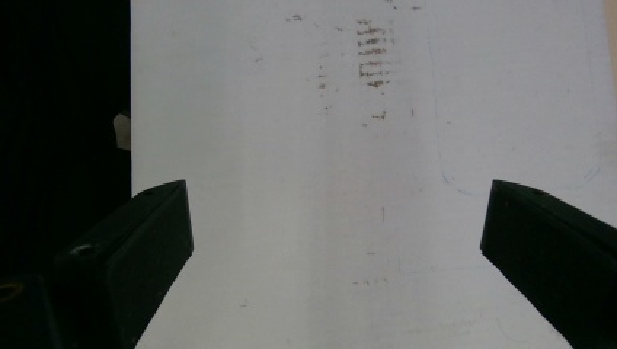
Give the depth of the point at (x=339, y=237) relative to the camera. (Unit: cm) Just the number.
30.6
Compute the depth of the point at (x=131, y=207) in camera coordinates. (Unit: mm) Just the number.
79
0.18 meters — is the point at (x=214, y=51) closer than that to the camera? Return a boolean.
False
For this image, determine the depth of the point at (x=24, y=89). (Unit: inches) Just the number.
14.4
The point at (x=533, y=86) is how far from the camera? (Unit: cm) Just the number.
33.3
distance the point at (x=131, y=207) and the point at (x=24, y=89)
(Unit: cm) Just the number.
41.8
